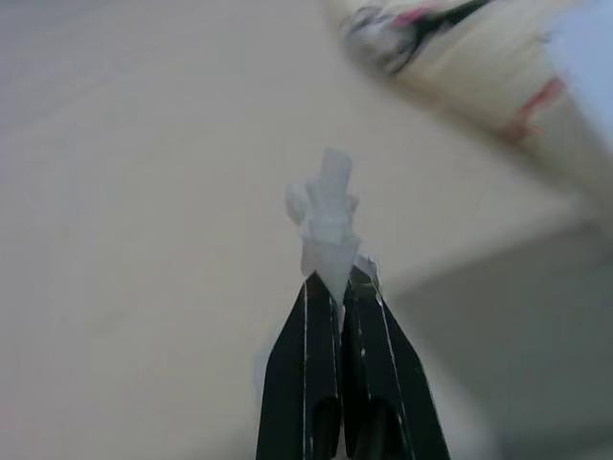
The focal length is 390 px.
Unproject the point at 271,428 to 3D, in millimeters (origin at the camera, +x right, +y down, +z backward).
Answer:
(-5, 32, -62)

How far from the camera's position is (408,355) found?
7.2cm

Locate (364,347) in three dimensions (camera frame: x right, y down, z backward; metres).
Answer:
(0.011, 0.022, -0.072)

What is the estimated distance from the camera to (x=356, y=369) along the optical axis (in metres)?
0.072

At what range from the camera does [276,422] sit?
6.2 cm

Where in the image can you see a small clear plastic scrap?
(326, 217)

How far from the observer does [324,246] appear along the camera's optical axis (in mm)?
98

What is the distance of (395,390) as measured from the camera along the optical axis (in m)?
0.066

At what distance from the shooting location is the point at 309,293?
0.085 metres

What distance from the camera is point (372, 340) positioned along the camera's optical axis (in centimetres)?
7.3

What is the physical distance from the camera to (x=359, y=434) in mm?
68
